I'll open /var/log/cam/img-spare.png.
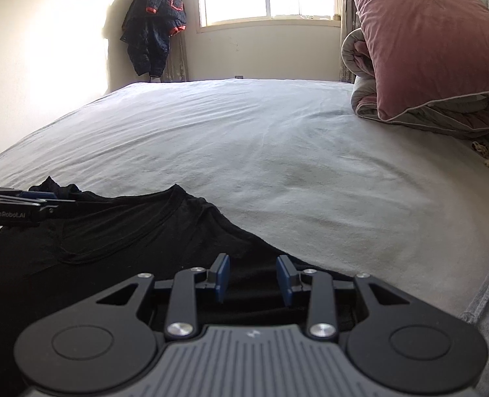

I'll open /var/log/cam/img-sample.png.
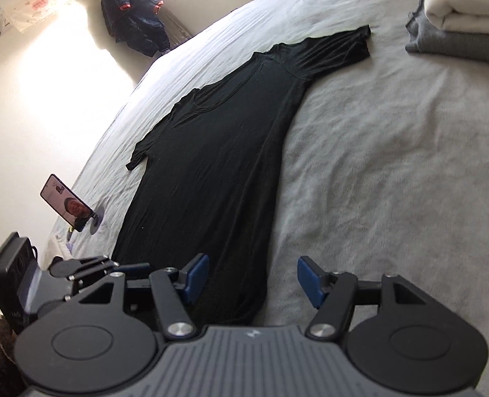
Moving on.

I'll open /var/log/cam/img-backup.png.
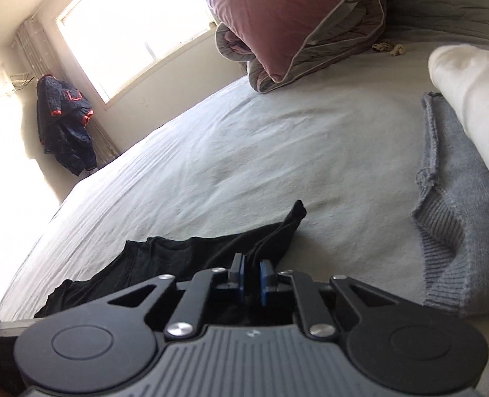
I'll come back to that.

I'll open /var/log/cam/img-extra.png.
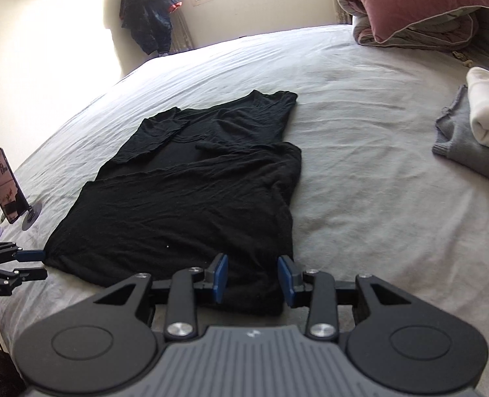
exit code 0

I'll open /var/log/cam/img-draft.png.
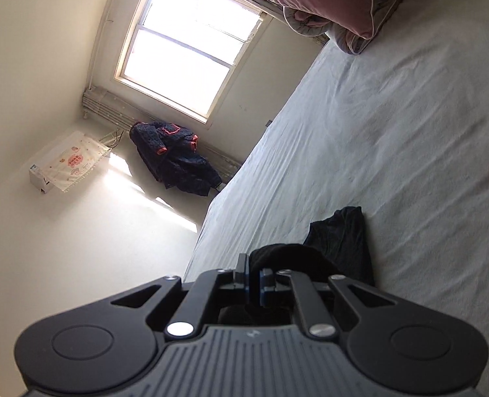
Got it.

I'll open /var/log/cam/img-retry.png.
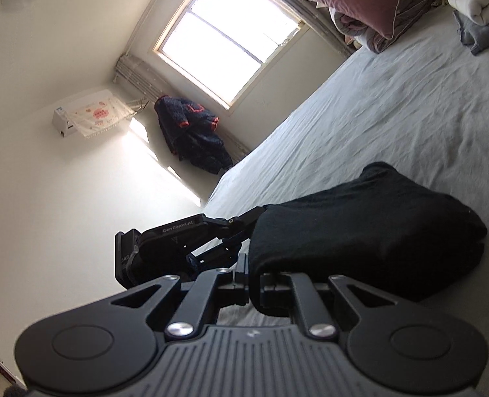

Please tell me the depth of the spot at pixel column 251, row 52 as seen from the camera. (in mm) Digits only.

2434

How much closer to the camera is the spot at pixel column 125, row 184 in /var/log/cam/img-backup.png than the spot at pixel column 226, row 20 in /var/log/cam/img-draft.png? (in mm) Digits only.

1299

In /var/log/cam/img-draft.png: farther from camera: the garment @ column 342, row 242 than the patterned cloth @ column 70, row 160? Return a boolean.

false

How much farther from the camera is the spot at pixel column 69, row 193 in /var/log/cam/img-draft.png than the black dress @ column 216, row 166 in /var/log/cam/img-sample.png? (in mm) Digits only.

1636

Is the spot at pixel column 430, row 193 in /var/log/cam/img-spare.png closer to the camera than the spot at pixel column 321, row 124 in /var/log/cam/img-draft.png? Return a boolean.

true

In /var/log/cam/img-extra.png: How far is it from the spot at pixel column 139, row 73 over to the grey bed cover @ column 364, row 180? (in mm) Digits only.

1574

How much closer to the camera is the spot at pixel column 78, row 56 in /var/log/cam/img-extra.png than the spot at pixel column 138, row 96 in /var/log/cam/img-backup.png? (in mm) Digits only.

631

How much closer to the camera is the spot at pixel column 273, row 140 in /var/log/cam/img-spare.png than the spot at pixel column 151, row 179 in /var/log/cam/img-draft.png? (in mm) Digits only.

2202

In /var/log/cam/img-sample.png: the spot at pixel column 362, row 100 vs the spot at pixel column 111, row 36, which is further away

spot at pixel column 111, row 36

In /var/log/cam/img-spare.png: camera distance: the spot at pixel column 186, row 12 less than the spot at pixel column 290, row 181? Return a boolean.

false

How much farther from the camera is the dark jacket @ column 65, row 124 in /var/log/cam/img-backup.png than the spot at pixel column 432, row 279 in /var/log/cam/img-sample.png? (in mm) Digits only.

1711

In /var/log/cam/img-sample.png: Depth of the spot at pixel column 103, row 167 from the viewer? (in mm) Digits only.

851

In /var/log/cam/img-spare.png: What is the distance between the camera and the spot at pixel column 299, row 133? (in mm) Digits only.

466

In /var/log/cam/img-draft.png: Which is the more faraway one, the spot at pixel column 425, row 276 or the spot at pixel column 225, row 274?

spot at pixel column 425, row 276

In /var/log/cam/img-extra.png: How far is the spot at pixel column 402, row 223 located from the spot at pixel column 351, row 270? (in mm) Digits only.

68

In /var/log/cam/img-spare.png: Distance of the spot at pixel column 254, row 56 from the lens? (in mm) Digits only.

2062

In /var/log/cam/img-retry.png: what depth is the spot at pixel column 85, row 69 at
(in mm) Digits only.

2069

